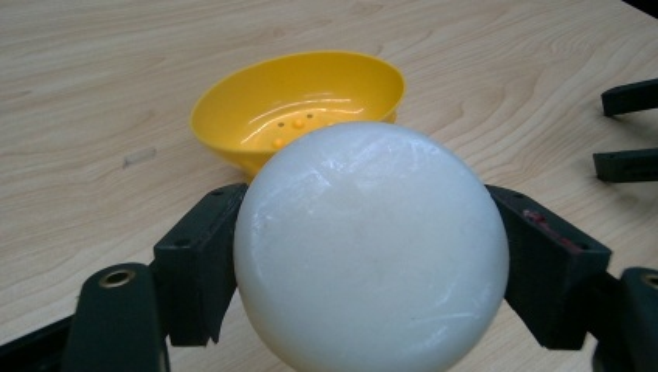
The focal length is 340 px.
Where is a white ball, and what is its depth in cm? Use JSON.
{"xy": [371, 251], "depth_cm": 7.1}
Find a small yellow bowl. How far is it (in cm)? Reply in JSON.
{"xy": [303, 92], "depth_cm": 22.3}
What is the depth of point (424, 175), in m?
0.077
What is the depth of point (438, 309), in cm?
6.8
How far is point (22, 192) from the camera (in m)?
0.204
